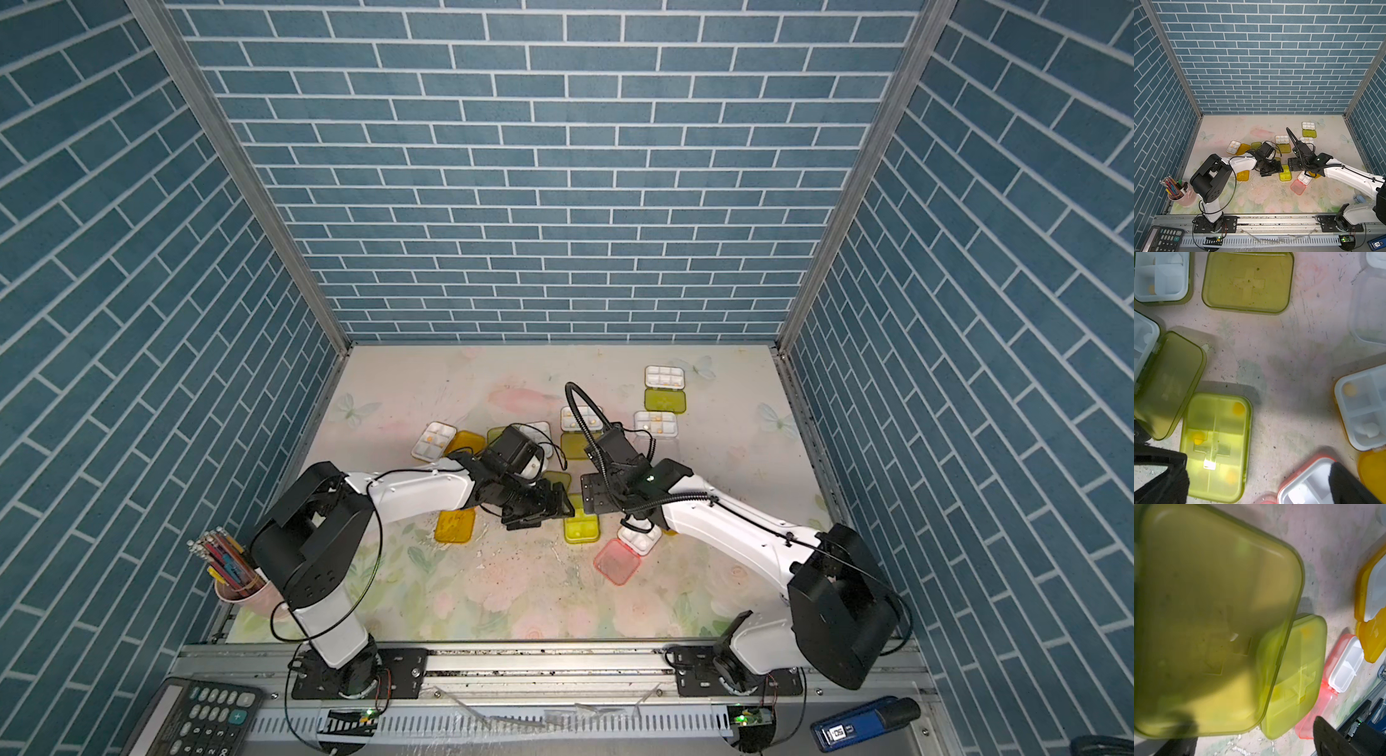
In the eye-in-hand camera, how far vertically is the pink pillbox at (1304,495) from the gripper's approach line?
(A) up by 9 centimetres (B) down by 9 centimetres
B
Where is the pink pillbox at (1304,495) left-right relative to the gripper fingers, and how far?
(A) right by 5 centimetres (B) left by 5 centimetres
A
